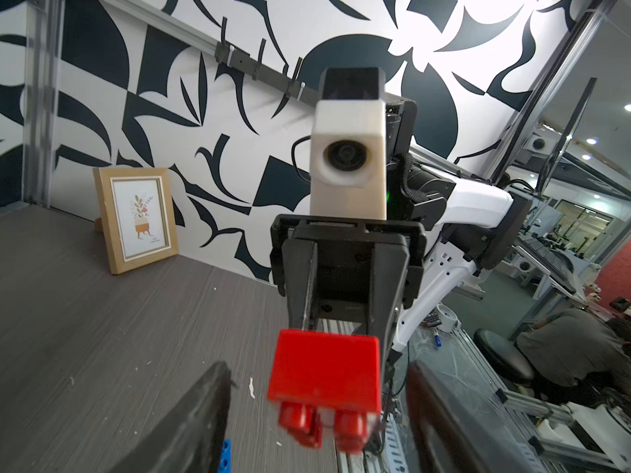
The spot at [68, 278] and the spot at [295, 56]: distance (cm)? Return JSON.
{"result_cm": 61.9}
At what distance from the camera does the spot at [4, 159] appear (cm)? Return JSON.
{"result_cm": 55.9}
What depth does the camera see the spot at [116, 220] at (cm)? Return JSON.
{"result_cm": 54.0}
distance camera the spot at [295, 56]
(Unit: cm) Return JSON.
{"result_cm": 58.5}
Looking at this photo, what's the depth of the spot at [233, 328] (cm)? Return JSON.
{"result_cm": 55.5}
